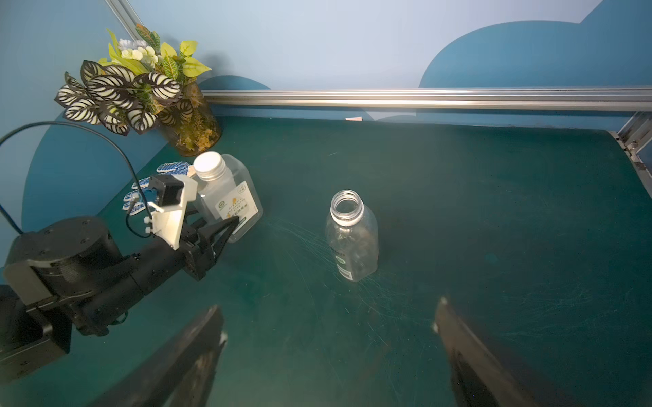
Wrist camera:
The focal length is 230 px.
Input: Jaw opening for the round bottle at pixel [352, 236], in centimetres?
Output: 7.1
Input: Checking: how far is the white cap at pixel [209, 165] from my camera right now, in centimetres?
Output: 33.9
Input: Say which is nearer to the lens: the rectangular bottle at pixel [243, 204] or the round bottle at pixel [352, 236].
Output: round bottle
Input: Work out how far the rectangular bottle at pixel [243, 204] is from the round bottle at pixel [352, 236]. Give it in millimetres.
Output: 215
